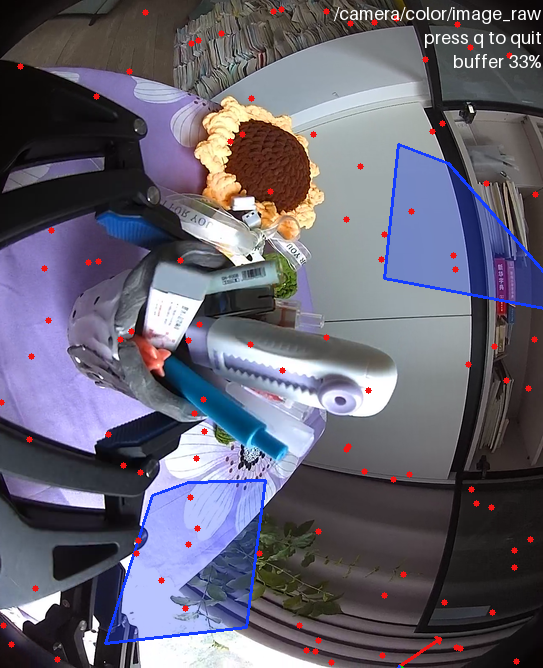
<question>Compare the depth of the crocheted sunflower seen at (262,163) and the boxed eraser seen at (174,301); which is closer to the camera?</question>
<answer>The boxed eraser</answer>
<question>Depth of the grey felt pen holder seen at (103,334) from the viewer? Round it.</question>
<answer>7 cm</answer>
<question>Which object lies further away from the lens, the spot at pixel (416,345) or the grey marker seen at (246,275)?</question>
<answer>The spot at pixel (416,345)</answer>
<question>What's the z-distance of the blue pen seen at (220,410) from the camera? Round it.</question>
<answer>8 cm</answer>
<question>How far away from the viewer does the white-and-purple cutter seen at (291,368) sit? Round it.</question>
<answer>8 cm</answer>
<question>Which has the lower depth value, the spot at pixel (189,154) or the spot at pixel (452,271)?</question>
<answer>The spot at pixel (189,154)</answer>
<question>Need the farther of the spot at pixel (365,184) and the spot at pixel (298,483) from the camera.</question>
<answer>The spot at pixel (298,483)</answer>
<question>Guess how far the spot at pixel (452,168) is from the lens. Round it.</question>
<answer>36 cm</answer>
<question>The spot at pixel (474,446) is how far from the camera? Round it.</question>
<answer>50 cm</answer>
